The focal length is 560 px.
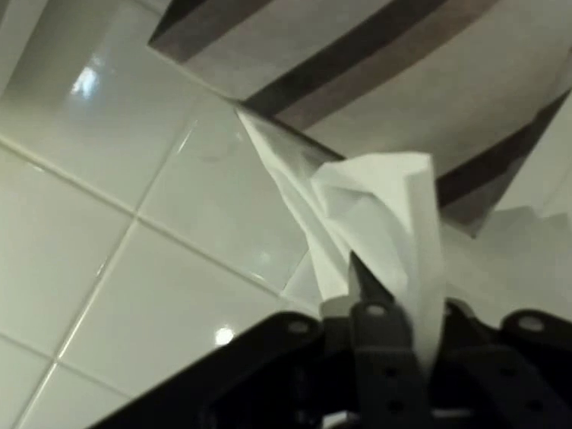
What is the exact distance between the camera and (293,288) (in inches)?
14.12

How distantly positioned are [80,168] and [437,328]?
262mm

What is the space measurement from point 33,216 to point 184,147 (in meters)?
0.10

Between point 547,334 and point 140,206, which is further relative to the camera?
point 140,206

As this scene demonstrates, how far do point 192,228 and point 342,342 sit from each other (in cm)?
23.1

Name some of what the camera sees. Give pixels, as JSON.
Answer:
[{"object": "white paper towel", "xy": [377, 203]}, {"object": "tissue box", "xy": [396, 37]}]

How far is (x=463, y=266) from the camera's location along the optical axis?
36.8 centimetres

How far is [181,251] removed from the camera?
1.134 ft

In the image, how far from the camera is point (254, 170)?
0.34 m

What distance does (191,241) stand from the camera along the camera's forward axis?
1.130 feet

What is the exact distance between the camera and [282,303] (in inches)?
14.21

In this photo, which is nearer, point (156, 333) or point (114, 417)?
point (114, 417)

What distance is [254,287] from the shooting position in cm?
35.6

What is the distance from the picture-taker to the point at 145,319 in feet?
1.17

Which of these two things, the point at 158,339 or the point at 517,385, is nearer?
the point at 517,385

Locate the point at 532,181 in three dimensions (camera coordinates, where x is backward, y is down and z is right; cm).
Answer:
(-36.0, -2.1, 15.8)

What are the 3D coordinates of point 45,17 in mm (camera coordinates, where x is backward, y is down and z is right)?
(-302, -108, -131)

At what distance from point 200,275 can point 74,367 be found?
4.09 inches
